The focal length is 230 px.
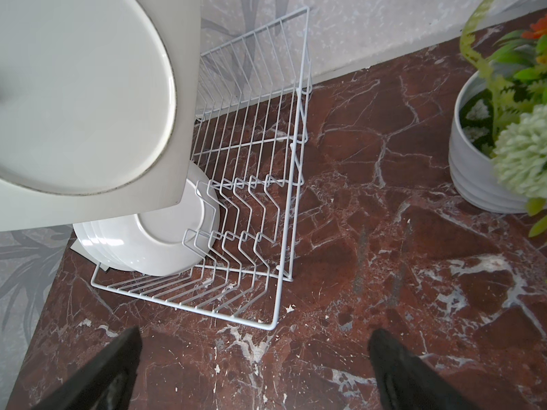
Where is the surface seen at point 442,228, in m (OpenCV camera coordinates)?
(0.206, 0.027, 0.306)

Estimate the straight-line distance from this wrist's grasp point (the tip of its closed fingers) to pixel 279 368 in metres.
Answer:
0.270

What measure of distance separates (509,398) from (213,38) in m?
0.618

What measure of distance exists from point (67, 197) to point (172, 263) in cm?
18.7

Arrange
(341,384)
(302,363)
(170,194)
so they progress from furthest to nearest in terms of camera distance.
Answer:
(302,363)
(341,384)
(170,194)

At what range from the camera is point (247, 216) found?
42.1 cm

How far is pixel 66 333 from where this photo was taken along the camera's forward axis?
0.498 meters

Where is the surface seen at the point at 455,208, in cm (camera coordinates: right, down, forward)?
(22.3, 0.4, 30.9)

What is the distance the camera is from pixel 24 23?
12.8 cm

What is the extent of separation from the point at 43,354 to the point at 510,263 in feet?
2.922

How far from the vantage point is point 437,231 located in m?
0.307

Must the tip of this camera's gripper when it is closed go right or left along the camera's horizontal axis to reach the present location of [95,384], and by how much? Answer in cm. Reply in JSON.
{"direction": "left", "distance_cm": 4.2}

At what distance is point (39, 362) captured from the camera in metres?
0.499

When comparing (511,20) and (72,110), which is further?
(511,20)

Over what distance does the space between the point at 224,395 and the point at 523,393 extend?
0.329m

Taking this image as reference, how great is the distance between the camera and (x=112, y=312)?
0.466 metres

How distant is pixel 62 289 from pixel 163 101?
2.170 ft

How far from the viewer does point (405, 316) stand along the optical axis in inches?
11.30

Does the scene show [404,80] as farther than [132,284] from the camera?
No

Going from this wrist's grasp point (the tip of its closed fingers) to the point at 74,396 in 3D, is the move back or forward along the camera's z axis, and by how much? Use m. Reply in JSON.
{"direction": "back", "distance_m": 0.037}

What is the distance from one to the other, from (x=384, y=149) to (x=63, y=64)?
38.4 centimetres

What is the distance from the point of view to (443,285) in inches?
11.23

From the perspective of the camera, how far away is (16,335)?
558 millimetres

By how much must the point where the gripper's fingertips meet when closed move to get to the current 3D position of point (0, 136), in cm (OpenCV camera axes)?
(-16.6, -9.3, 3.9)

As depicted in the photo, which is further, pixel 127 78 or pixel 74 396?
pixel 127 78

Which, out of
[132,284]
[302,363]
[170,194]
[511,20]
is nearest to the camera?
[170,194]

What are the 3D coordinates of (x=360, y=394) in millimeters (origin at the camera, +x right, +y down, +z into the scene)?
(99, 204, 274)
